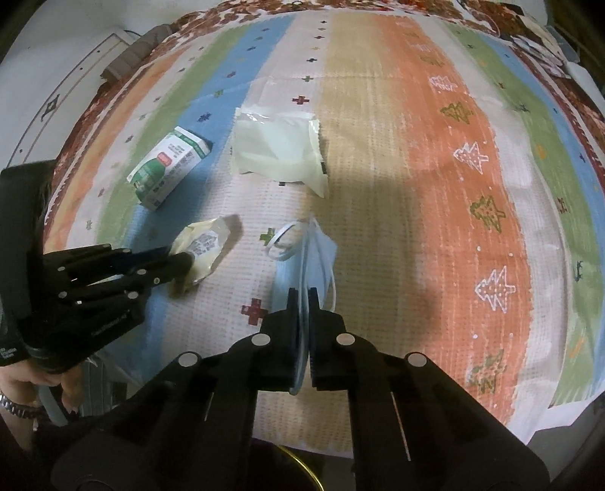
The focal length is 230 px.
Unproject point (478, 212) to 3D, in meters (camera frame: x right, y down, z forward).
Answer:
(0.155, -0.023, 0.158)

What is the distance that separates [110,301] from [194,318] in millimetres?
85

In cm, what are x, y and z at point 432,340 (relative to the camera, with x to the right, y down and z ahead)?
(9.3, 7.1, 13.3)

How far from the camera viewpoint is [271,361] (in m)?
0.07

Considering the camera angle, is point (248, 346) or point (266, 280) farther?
point (266, 280)

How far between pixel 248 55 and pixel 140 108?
268 mm

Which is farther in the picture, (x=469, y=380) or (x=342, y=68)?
(x=342, y=68)

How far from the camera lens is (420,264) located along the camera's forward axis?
154mm

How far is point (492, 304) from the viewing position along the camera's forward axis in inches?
5.11

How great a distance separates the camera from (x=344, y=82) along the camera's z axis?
244mm

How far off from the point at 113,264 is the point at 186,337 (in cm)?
8.5

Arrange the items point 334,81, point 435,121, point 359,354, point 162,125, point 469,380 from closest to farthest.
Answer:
point 359,354, point 469,380, point 435,121, point 334,81, point 162,125

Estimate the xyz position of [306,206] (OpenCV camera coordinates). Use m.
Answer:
(0.005, -0.027, 0.189)

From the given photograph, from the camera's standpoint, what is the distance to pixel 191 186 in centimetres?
22.9

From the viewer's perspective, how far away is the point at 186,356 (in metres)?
0.07

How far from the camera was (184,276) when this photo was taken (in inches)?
6.77

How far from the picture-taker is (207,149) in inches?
9.42

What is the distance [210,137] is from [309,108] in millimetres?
126

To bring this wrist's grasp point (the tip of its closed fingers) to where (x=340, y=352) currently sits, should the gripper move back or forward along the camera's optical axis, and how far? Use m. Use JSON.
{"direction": "back", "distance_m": 0.056}

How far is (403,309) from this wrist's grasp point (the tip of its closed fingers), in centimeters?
7.3

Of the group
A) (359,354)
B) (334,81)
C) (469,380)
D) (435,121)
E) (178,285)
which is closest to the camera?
(359,354)

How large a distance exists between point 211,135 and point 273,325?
254 mm

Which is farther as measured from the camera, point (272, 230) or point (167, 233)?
point (167, 233)

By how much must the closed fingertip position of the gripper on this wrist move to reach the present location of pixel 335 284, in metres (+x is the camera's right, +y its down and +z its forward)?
(0.024, -0.005, 0.031)

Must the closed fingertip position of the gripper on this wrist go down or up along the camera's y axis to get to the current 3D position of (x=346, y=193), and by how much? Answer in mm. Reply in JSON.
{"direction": "up", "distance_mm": 74}

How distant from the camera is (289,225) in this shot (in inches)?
7.24

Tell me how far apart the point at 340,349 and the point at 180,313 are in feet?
0.52
